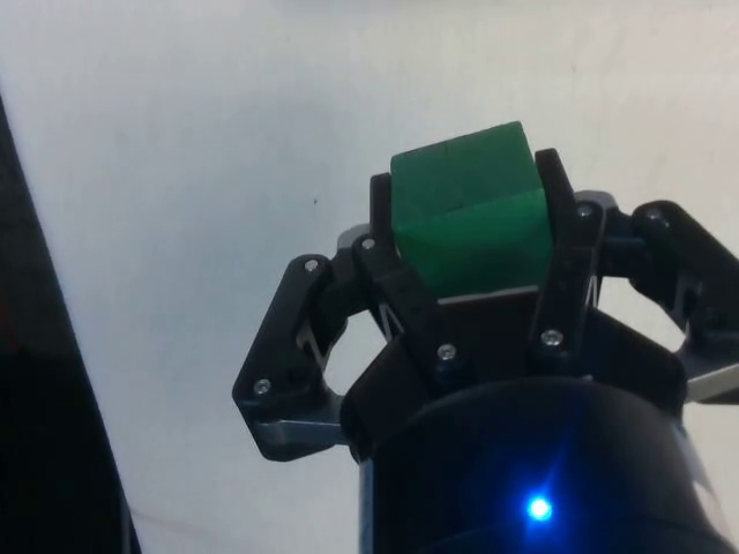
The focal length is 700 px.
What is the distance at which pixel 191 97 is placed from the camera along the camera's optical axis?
409 millimetres

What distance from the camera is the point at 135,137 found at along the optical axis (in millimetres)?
424

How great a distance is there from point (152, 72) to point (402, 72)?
142mm

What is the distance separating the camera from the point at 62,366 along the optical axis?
154.6cm

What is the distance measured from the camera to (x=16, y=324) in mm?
1505

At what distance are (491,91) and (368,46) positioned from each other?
0.074 m

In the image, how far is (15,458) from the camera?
1457 mm

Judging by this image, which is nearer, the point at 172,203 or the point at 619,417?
the point at 619,417

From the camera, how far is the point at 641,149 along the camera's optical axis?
1.382 ft

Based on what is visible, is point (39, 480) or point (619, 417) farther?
point (39, 480)

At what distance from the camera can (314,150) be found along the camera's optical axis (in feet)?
1.396

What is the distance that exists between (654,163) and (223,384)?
0.336m

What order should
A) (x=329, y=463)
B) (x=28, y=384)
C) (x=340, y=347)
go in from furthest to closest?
(x=28, y=384)
(x=329, y=463)
(x=340, y=347)

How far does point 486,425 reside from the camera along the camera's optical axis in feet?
0.378

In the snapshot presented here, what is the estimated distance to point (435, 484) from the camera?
0.111 m

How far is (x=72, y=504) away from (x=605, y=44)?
4.505ft

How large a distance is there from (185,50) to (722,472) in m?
0.515

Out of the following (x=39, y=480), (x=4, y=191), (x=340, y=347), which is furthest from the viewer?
(x=39, y=480)

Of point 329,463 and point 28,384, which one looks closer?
point 329,463

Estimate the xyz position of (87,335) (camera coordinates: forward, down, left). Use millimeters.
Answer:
(510, 33, 205)

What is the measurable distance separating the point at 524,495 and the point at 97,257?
1.398 feet

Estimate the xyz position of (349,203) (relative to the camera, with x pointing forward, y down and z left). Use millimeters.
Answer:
(444, -54, 14)

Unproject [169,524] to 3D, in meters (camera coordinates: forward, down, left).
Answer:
(0.625, 0.208, 0.179)
